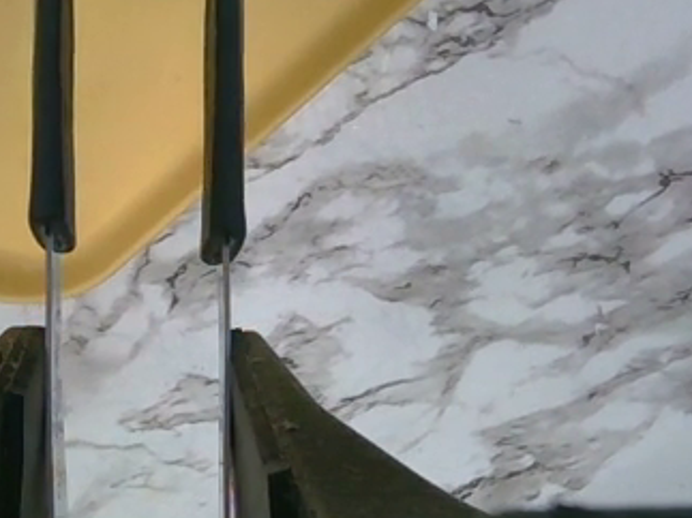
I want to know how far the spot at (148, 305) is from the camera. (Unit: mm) 267 mm
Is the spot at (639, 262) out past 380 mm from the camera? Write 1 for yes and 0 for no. 0
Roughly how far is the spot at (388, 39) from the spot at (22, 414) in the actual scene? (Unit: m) 0.172 m
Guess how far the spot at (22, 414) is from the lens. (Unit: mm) 105 mm
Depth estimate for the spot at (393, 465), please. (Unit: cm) 9.2 cm
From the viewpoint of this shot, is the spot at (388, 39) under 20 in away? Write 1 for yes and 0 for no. 1
